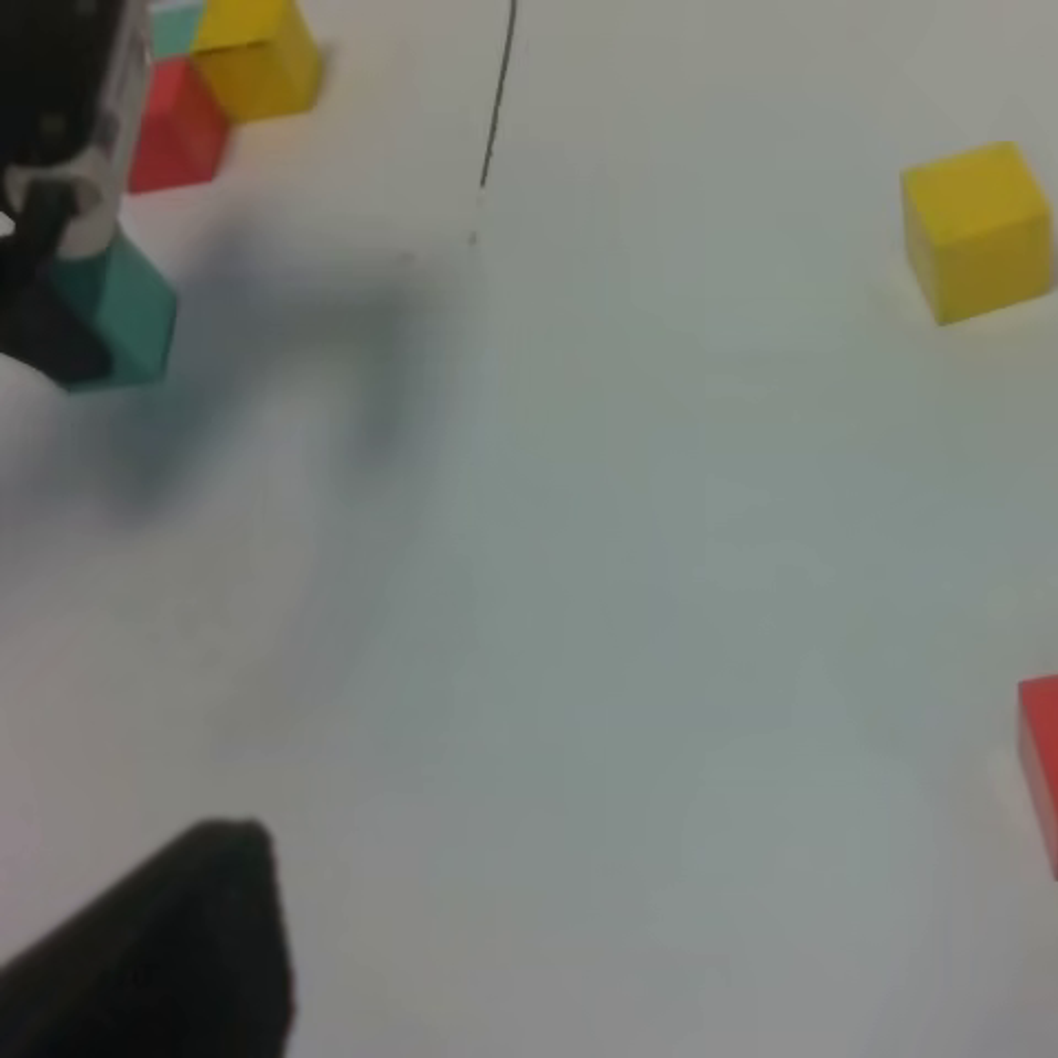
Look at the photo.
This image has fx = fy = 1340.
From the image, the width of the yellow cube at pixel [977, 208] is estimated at 0.048 m.
